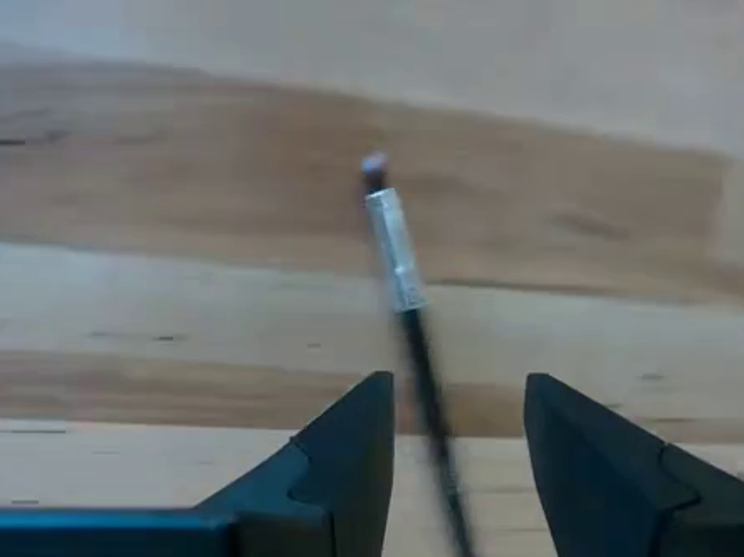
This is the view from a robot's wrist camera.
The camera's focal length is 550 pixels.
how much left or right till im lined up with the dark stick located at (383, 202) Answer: Around 1.9 cm to the left.
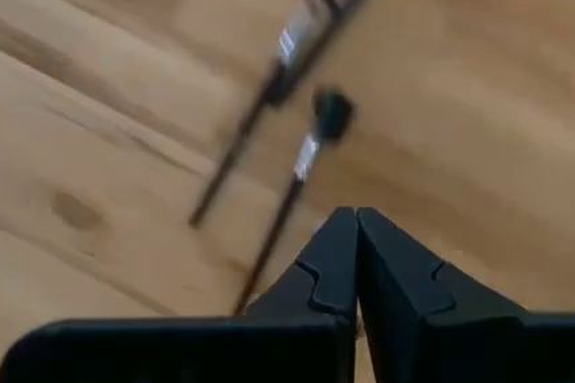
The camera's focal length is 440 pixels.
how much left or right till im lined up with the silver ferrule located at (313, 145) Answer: Around 1.5 cm to the left.
